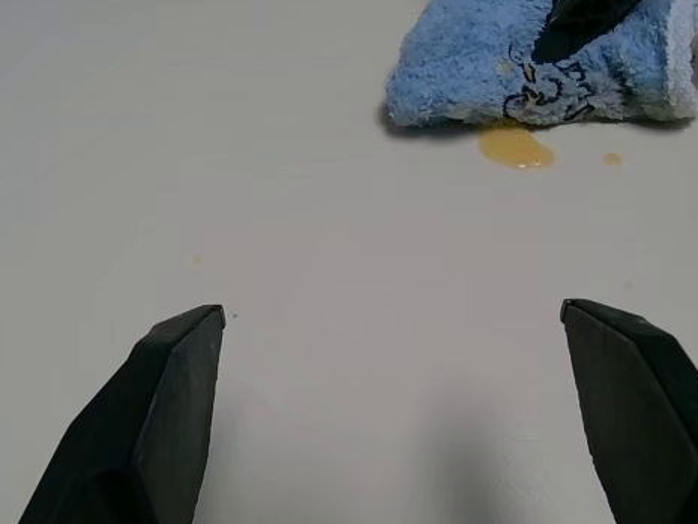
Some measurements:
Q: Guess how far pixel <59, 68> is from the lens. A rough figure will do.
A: Pixel <59, 68> sits about 13in away.
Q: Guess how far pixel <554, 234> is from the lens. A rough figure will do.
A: Pixel <554, 234> sits about 10in away.
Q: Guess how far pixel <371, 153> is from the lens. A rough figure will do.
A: Pixel <371, 153> sits about 11in away.
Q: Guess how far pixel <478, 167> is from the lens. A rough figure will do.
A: Pixel <478, 167> sits about 11in away.
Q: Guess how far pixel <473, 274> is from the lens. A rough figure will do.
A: Pixel <473, 274> sits about 9in away.
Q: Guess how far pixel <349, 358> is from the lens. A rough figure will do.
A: Pixel <349, 358> sits about 8in away.
